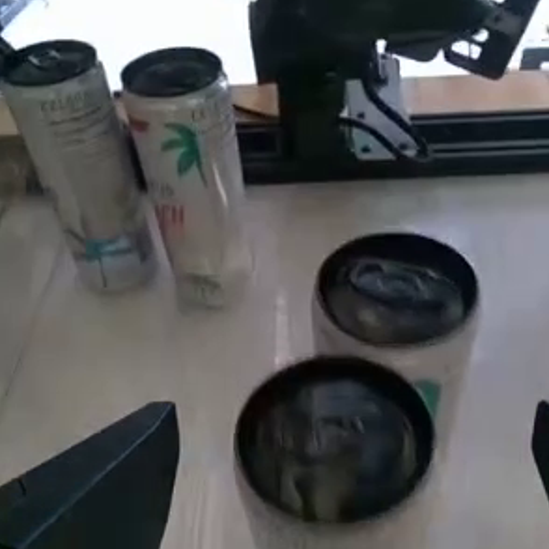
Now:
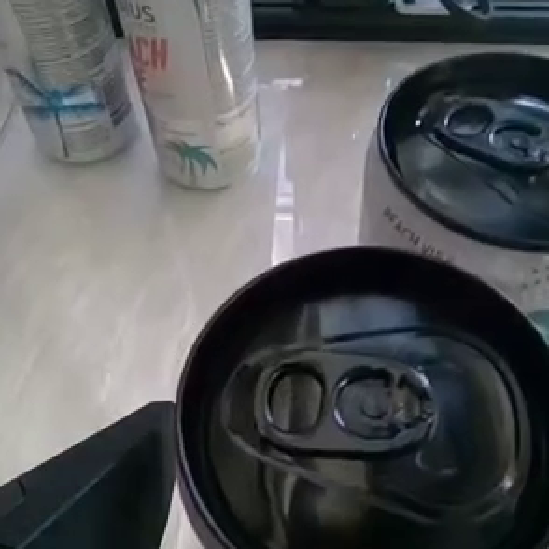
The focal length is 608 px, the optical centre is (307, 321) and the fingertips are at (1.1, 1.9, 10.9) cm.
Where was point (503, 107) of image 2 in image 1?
[389, 265]
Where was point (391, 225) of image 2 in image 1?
[327, 338]
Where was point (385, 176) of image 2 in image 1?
[320, 310]
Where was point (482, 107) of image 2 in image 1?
[377, 266]
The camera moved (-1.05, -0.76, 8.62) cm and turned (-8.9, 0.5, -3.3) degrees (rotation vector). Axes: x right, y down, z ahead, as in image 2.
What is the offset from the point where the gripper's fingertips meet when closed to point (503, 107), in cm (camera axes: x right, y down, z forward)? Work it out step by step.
Match in image 1: (389, 265)
Lens distortion: small
With the camera's turn undone = (389, 265) rotated by (8.9, -0.5, 3.3) degrees = (392, 173)
Parallax in x = 392 − 503 = -111 px
Pixels from centre = 392 − 307 = 85 px
Depth = (focal length × move right − pixels from centre × move ahead) / parallax = (608 × (-1.05) − 85 × 8.62) / (-111) = (-638.4 − 732.7) / (-111) = -1371.1 / (-111) = 12.4 cm
Right of the camera = (x − centre x) × depth / focal length = (503 − 307) × 12.4 / 608 = 4.0 cm
Down from the camera = (y − centre y) × depth / focal length = (107 − 321) × 12.4 / 608 = -4.4 cm
From the fingertips = (right, down, depth) − fingertips = (4.0, -4.4, 12.4) − (1.1, 1.9, 10.9) = (2.9, -6.3, 1.5) cm
If I closed now, would that point be between the fingertips? no
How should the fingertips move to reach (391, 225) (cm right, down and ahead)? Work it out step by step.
Match in image 1: (327, 338)
Lens distortion: small
With the camera's turn undone = (327, 338) rotated by (8.9, -0.5, 3.3) degrees = (324, 244)
Parallax in x = 324 − 391 = -67 px
Pixels from centre = 324 − 307 = 17 px
Depth = (focal length × move right − pixels from centre × move ahead) / parallax = (608 × (-1.05) − 17 × 8.62) / (-67) = (-638.4 − 146.54) / (-67) = -784.94 / (-67) = 11.7 cm
Right of the camera = (x − centre x) × depth / focal length = (391 − 307) × 11.7 / 608 = 1.6 cm
Down from the camera = (y − centre y) × depth / focal length = (225 − 321) × 11.7 / 608 = -1.8 cm
From the fingertips = (right, down, depth) − fingertips = (1.6, -1.8, 11.7) − (1.1, 1.9, 10.9) = (0.5, -3.7, 0.8) cm
If I closed now, would that point be between the fingertips? no
